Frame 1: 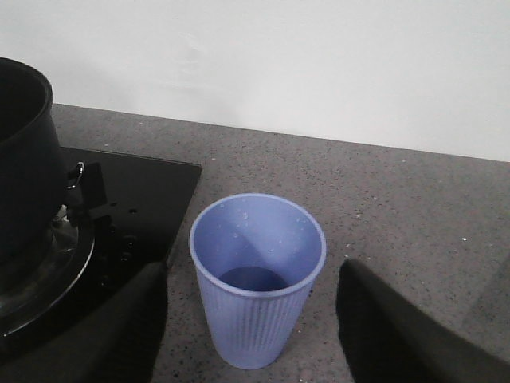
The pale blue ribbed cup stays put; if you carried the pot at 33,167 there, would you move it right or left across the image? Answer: Right
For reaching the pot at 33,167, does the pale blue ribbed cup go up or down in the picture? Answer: Up
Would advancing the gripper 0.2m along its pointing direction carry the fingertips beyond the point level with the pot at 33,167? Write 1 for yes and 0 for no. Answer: 1
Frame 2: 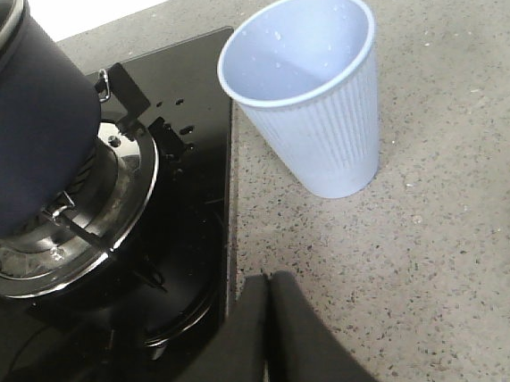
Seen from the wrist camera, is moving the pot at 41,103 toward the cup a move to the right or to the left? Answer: Right
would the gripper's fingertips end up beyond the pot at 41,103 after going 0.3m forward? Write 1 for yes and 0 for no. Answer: 1
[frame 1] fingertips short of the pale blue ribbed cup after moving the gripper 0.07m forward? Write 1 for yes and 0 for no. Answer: 1
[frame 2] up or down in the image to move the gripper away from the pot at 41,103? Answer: Down
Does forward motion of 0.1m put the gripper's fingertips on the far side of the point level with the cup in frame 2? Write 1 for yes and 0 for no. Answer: 0
